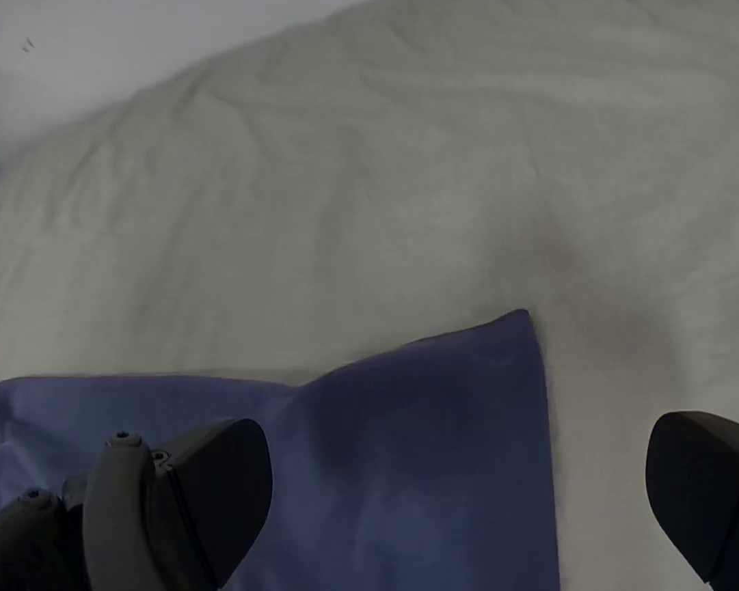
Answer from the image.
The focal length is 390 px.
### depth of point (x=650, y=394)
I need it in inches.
5.1 in

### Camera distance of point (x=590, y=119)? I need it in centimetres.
21.6 cm

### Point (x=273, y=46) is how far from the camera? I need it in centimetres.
52.2 cm

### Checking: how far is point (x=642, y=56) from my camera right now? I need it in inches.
9.2 in

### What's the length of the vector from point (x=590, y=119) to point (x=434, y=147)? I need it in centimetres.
11.4 cm

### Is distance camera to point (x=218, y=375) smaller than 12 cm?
No

